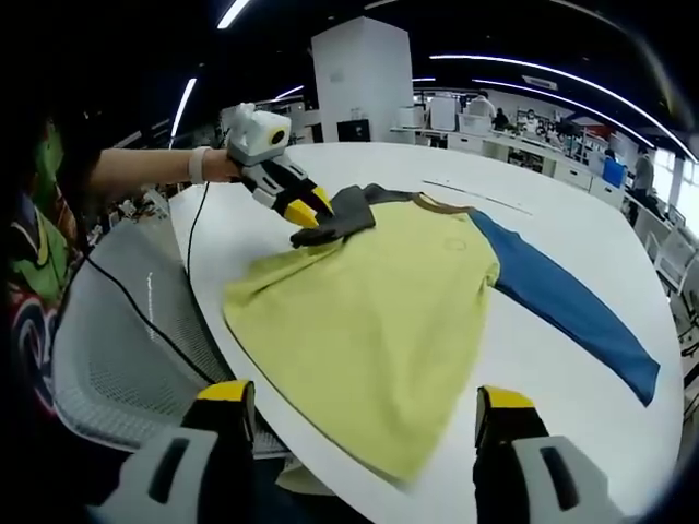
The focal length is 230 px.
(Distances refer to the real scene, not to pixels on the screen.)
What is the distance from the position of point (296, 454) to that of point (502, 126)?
5.855 m

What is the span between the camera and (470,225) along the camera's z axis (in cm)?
35.3

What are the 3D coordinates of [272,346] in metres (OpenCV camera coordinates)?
(-0.089, 0.066, 0.209)

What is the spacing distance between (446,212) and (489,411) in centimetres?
37.5

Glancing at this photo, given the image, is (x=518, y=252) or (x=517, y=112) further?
(x=517, y=112)

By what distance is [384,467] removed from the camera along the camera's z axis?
11.9 centimetres

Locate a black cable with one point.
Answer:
(158, 331)

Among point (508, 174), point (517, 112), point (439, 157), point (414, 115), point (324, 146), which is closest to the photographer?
point (508, 174)

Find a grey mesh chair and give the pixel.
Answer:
(120, 328)

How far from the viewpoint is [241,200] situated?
606 millimetres

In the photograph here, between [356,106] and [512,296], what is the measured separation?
9.872ft

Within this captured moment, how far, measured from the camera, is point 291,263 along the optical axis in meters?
0.309

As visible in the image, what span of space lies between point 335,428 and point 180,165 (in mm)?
403

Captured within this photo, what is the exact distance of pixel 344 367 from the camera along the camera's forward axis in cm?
18.7

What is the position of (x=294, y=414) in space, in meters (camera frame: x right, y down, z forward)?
(-0.055, 0.108, 0.157)

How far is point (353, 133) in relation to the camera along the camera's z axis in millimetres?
2388

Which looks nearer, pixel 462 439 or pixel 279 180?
pixel 462 439

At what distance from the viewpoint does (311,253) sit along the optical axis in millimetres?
321

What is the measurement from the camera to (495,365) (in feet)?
0.558

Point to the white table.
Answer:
(568, 218)
